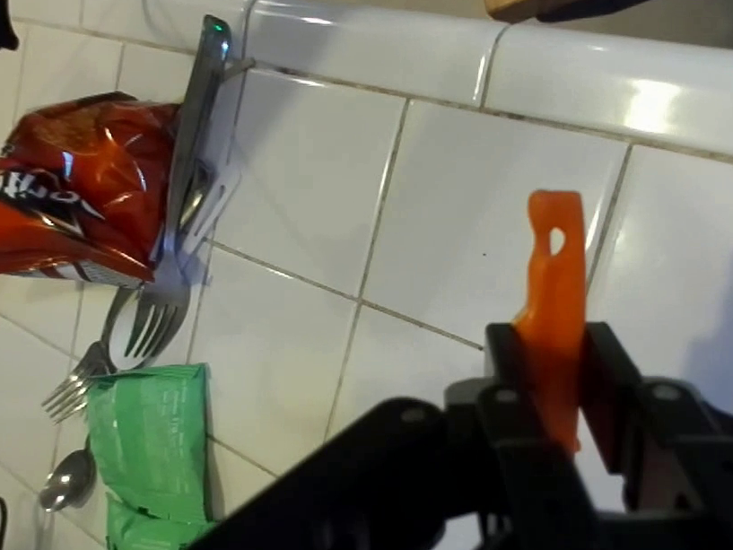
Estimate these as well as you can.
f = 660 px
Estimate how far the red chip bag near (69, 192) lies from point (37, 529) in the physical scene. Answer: 28.4 cm
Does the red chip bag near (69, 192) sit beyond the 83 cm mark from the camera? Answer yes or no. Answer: No
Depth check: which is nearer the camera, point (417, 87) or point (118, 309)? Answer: Point (417, 87)
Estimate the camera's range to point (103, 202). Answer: 39.9 cm
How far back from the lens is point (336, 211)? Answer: 34.8 cm
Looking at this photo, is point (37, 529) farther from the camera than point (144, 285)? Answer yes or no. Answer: Yes
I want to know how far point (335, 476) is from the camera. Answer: 10.3 cm
